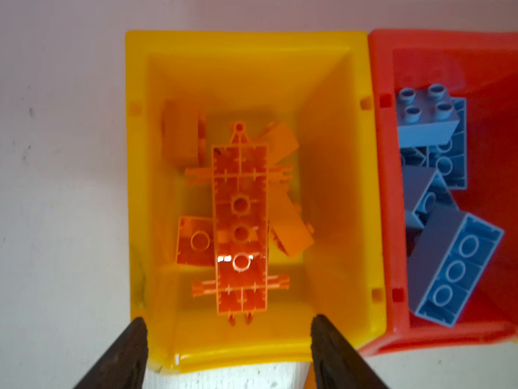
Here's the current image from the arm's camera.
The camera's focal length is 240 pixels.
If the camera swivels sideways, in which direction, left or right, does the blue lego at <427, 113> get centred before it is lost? right
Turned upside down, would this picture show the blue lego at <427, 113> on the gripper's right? no
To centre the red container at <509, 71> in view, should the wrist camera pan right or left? right
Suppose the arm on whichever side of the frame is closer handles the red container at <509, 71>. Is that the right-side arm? yes
